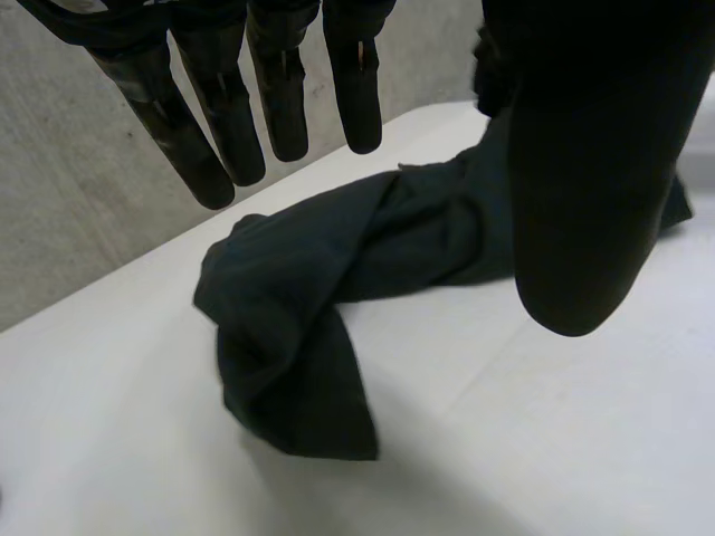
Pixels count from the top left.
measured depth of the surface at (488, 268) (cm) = 35
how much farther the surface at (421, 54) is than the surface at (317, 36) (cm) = 16
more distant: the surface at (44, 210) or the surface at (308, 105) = surface at (308, 105)
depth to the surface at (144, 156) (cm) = 61
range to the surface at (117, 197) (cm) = 60
